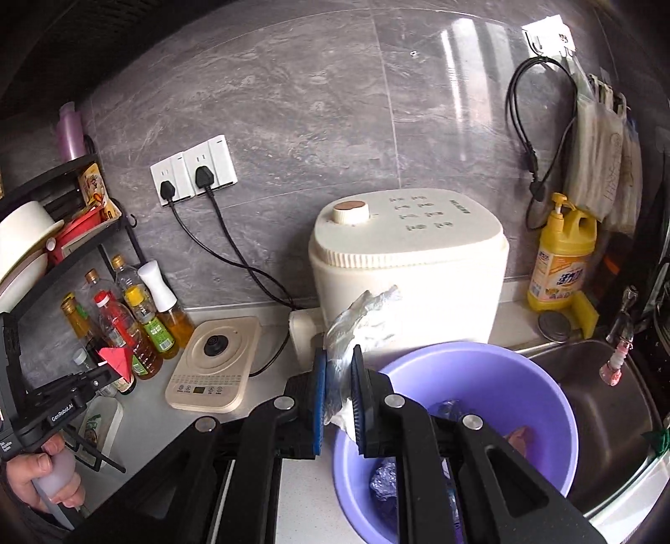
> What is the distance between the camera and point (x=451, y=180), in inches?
The camera is 14.1 in from point (x=451, y=180).
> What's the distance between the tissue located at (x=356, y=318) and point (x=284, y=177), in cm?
Straight line: 33.0 cm.
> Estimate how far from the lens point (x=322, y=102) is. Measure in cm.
30.6 cm or so.
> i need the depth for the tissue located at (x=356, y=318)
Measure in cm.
12.2 cm or so.
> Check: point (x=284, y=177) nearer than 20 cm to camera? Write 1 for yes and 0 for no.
0
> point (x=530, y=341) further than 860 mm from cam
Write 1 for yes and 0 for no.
0
